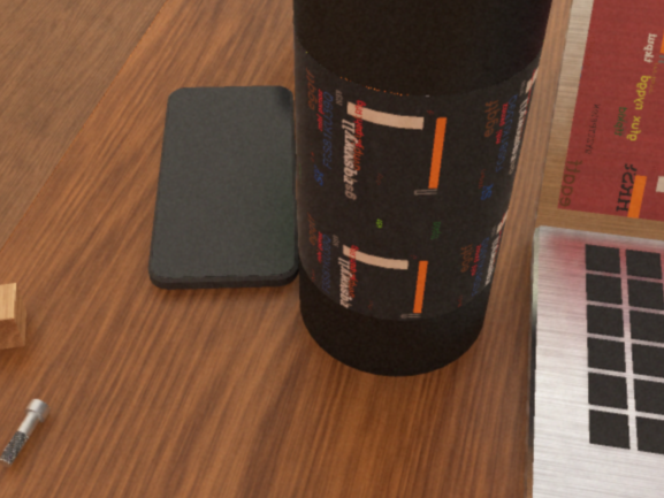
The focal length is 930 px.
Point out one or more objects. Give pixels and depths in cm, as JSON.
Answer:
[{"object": "phone", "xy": [226, 190], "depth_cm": 48.0}, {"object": "bolt", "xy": [24, 430], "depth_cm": 38.2}]

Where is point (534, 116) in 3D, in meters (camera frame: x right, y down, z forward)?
(0.116, -0.076, 0.536)

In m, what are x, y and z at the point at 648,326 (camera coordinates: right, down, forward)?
(0.141, 0.034, 0.417)

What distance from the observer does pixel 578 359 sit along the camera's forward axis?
405mm

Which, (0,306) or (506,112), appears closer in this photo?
(506,112)

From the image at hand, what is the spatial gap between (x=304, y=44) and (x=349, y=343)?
0.142 metres

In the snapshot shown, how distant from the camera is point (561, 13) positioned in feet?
1.994

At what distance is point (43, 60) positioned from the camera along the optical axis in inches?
66.95

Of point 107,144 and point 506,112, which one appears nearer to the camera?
point 506,112

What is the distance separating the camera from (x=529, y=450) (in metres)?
0.376

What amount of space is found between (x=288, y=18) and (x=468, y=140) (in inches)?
12.38

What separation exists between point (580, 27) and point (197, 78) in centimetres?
23.2

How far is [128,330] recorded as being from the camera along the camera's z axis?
42.7 centimetres

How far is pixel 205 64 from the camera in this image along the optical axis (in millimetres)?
566

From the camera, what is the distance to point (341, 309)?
1.280 feet

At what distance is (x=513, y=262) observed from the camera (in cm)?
45.9

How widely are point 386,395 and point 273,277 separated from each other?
8.0 centimetres
